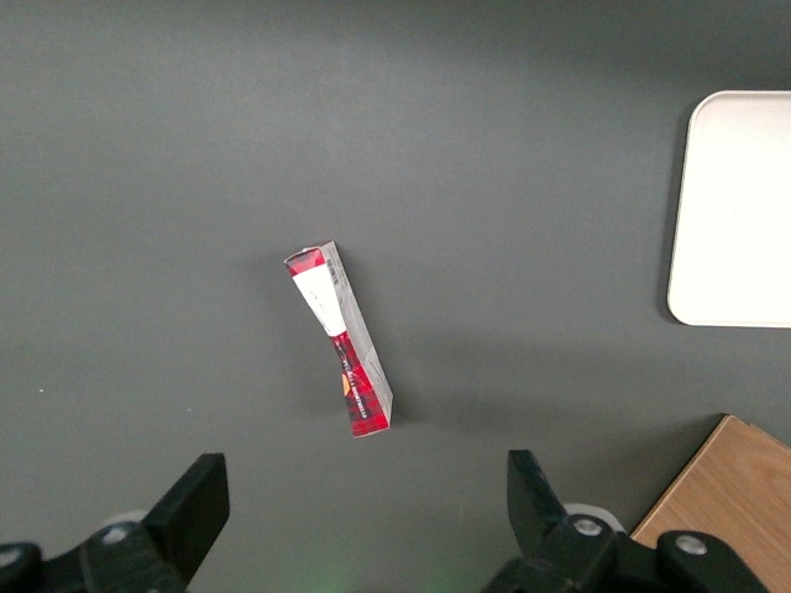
Question: Where in the image do you see the red cookie box, and how far from the camera (in cm)?
Answer: <341, 340>, 50 cm

